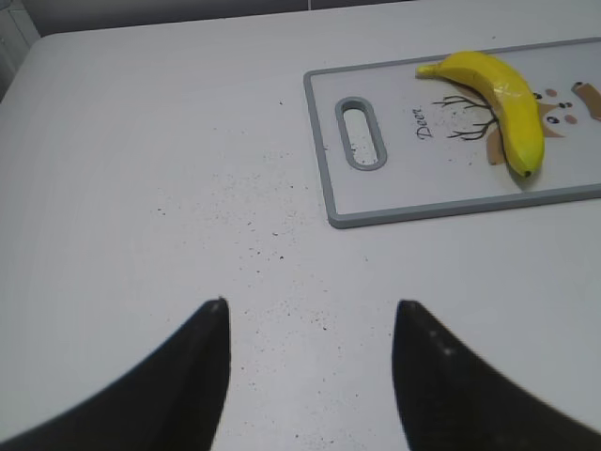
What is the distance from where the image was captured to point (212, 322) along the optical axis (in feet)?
0.335

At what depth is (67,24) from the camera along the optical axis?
66.9 cm

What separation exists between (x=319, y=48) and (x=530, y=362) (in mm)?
426

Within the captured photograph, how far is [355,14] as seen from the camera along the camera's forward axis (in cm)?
62.7

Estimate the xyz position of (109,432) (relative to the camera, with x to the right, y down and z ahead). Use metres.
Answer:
(-0.027, 0.030, 0.064)

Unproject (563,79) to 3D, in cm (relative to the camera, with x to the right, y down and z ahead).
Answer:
(28.4, -14.4, 50.7)

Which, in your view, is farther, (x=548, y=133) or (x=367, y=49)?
(x=367, y=49)

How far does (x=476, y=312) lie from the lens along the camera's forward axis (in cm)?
35.2

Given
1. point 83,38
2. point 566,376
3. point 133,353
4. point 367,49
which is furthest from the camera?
point 83,38

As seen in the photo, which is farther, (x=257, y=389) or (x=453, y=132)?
(x=453, y=132)

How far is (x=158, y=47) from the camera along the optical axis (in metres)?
0.604

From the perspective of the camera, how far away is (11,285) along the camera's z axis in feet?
1.280

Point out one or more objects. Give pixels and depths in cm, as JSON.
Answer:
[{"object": "board", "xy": [329, 160], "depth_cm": 45.3}]

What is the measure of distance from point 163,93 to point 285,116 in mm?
154

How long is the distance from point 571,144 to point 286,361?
0.338 meters

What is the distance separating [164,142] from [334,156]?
18.2cm

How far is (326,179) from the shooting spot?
0.438 m

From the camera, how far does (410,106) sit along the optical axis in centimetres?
49.4
